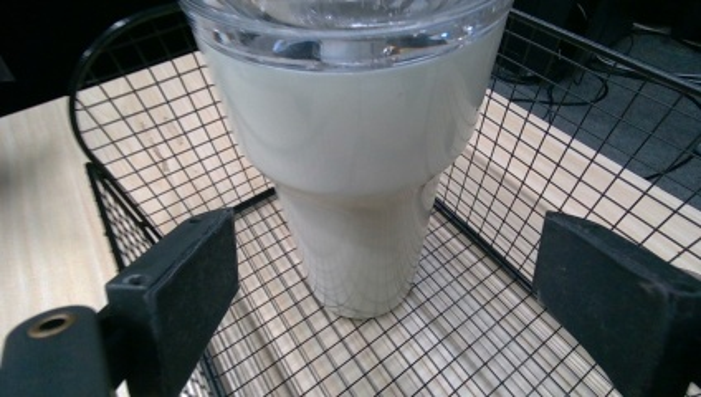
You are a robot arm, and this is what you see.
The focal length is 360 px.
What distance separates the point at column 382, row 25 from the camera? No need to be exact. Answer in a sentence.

Relative to the camera, the point at column 382, row 25 sits at a depth of 8 cm.

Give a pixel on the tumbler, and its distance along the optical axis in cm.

column 356, row 156, 11 cm

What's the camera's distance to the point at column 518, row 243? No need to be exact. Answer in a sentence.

The distance from the camera to the point at column 518, row 243 is 28 cm.

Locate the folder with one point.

This photo doesn't show any folder.

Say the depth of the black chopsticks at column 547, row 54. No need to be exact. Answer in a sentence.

No black chopsticks in view, so I can't say.

